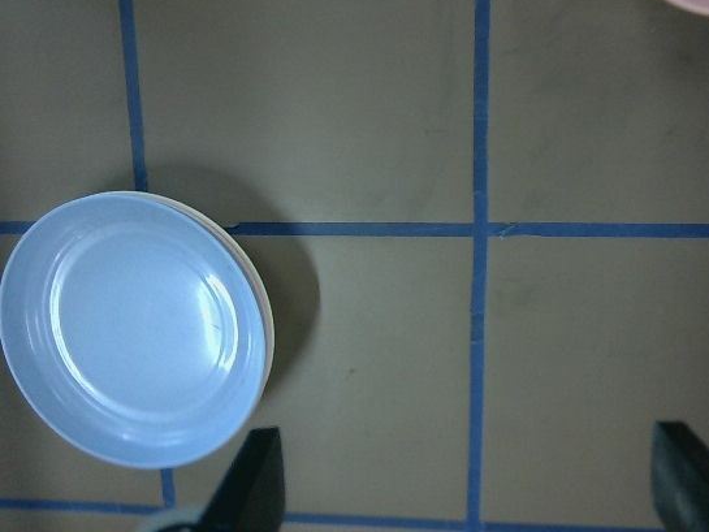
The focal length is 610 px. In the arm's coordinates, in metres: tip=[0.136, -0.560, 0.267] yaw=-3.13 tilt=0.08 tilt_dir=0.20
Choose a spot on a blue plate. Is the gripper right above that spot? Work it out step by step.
Blue plate: at (132, 323)
Where the gripper would land: (467, 251)
Offset right in the image: about -0.254 m
Offset up in the image: about -0.053 m
Image right, in the arm's axes = (cos(yaw), sin(yaw)) = (cos(-3.13), sin(-3.13)) = (-1.000, -0.012)
Image up, in the arm's axes = (-sin(yaw), cos(yaw)) = (0.012, -1.000)
Move = offset right * image right + offset up * image up = -0.254 * (-1.000, -0.012) + (-0.053) * (0.012, -1.000) = (0.253, 0.056) m
Goal = tip + move = (0.136, -0.560) + (0.253, 0.056) = (0.389, -0.504) m
Length of the move = sqrt(0.253^2 + 0.056^2) = 0.259 m
Lined up (within 0.02 m)? 0.259 >= 0.02, so no
